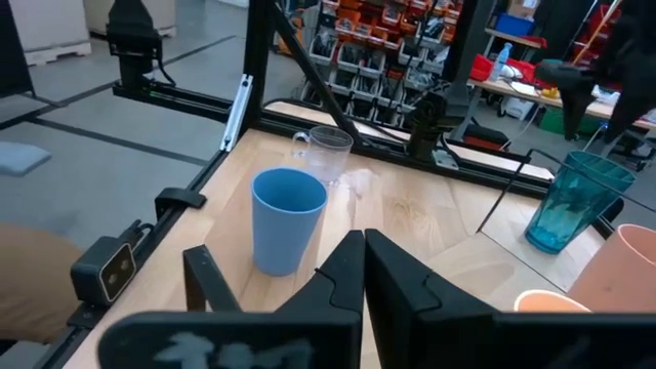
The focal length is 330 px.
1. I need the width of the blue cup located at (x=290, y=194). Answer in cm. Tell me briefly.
The width across the blue cup located at (x=290, y=194) works out to 6.6 centimetres.
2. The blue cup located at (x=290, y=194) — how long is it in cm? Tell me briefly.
The longest visible dimension of the blue cup located at (x=290, y=194) is 12.2 centimetres.
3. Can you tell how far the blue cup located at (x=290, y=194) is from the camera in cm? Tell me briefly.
From the lens, the blue cup located at (x=290, y=194) is about 39.1 centimetres away.
